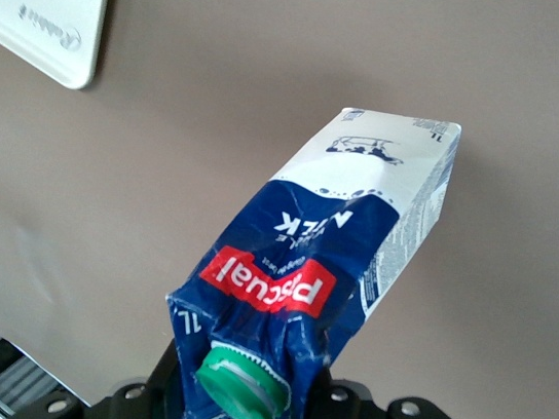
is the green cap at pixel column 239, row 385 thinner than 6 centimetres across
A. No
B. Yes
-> B.
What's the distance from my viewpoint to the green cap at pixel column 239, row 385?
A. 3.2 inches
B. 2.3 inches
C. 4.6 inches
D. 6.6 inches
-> C.
